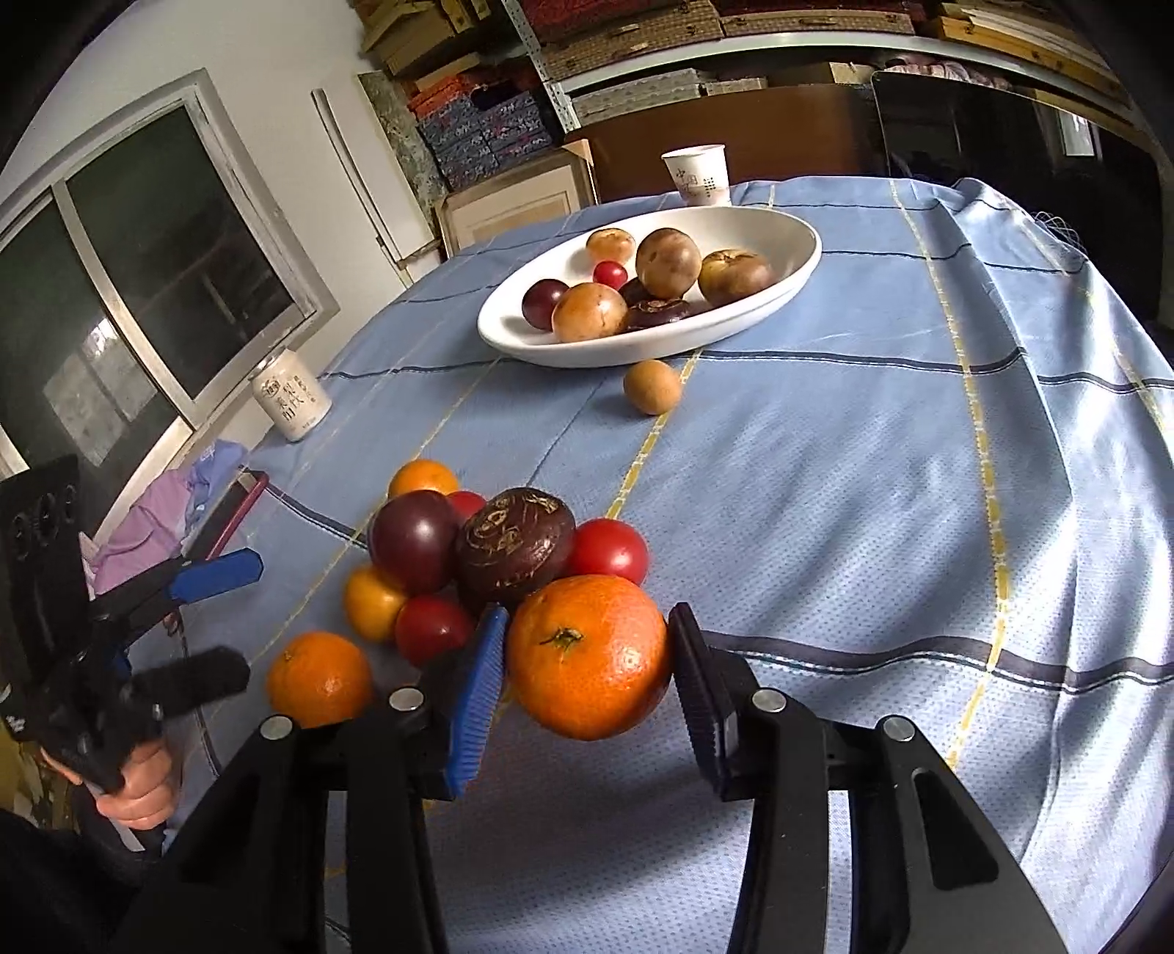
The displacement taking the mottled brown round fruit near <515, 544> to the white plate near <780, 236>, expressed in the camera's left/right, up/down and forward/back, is 170 mm right, 218 mm up and 147 mm forward.
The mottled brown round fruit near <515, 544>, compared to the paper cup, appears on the left side in the image.
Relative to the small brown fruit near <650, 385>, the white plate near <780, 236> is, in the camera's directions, 119 mm right, 150 mm up and 75 mm forward.
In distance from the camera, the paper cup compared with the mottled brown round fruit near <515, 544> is farther.
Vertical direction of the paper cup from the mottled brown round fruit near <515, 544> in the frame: up
